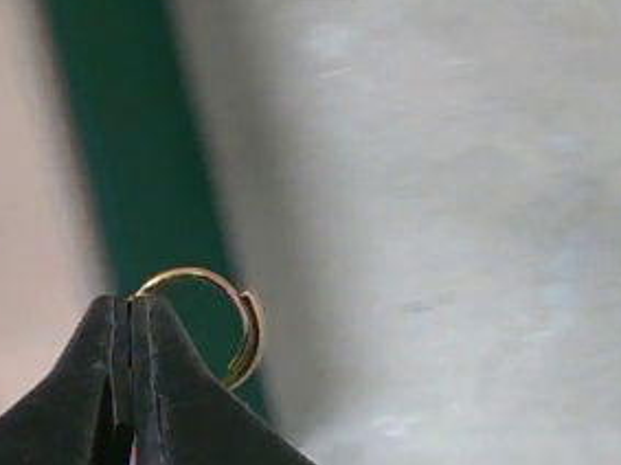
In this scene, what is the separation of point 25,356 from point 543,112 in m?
0.139

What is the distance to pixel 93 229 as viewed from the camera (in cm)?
20.3

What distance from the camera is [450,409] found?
0.808ft

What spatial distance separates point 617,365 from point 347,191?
0.240 ft

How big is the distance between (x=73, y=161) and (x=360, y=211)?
7.7cm

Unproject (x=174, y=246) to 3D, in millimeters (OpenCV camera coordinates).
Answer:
(-33, 3, 229)

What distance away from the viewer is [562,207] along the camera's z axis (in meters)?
0.229

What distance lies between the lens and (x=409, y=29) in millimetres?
233

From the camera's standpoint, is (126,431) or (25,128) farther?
(25,128)

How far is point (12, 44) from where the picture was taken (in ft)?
0.734

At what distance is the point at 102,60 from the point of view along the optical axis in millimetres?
215

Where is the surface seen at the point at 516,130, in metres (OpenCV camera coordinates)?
(0.046, -0.023, 0.229)

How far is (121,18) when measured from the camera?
227mm

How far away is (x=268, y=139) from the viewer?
0.820 feet

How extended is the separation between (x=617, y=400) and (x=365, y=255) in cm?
6.6

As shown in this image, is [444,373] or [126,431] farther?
[444,373]

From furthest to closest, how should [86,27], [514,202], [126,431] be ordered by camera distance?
[514,202] > [86,27] > [126,431]

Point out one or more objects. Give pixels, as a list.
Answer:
- thin gold ring [251, 316]
